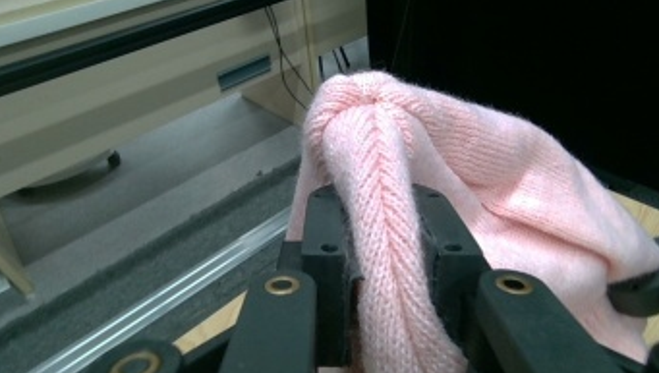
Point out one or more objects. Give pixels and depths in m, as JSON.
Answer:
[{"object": "pink beanie", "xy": [462, 167], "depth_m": 0.137}]

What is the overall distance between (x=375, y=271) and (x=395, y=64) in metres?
1.454

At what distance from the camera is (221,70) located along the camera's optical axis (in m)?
1.377

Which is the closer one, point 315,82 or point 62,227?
point 62,227

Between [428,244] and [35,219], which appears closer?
[428,244]

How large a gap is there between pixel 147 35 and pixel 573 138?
1239 millimetres

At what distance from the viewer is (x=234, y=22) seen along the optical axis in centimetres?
133.2

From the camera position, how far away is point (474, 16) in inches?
53.24

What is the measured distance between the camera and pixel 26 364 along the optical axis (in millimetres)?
1069

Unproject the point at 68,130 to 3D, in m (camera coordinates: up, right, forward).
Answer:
(0.153, -0.711, 1.142)

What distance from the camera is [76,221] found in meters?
1.472

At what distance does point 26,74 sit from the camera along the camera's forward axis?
29.19 inches

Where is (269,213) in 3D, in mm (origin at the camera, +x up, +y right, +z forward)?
(-92, -203, 1425)

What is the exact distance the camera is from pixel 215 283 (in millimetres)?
1221

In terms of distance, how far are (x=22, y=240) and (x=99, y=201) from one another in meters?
0.267

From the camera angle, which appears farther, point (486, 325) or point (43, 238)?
point (43, 238)

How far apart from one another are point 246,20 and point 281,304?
1.428 meters

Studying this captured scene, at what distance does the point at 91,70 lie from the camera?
1.121 m
